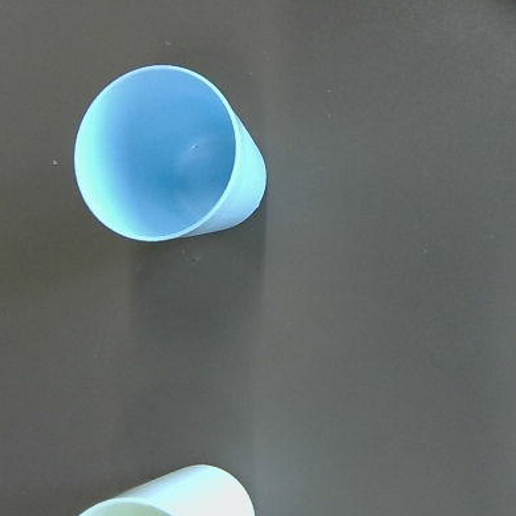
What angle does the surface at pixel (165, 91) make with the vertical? 8°
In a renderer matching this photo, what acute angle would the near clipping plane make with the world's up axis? 74°
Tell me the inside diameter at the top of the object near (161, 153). 70 millimetres
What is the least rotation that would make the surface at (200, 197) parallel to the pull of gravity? 88°
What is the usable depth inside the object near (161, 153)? 82 millimetres
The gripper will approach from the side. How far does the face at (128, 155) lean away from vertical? 5°
